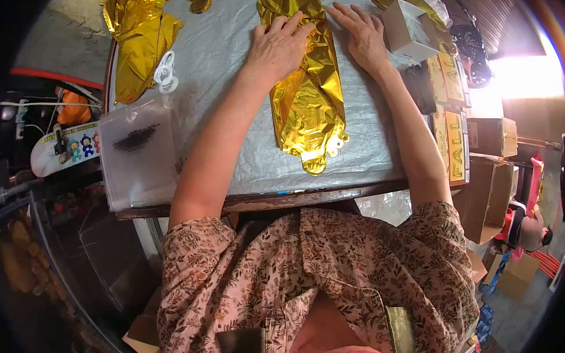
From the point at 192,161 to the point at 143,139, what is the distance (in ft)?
0.53

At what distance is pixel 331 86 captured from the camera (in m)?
0.31

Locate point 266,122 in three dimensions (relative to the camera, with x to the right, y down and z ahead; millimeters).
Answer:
(-27, -92, 317)

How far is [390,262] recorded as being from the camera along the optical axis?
0.21 meters

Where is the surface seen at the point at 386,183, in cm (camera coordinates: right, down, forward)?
(20.4, 1.4, 33.6)

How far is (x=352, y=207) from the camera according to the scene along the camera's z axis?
1.619ft

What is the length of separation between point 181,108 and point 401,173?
1.473ft

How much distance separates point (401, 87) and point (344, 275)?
0.31 m

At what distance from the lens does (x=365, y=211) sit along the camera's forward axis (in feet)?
3.79

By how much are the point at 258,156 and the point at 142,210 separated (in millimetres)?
274

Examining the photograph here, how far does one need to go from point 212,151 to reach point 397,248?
31.5cm

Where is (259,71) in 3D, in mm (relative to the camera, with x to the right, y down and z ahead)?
(-33, -152, 247)

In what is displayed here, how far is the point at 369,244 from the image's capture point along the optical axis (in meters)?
0.26

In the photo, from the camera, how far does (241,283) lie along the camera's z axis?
7.90 inches

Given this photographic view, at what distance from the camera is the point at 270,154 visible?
1.068 ft

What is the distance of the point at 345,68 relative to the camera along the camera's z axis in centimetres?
30.8

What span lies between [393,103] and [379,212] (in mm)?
1060

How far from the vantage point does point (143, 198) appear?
0.31 metres
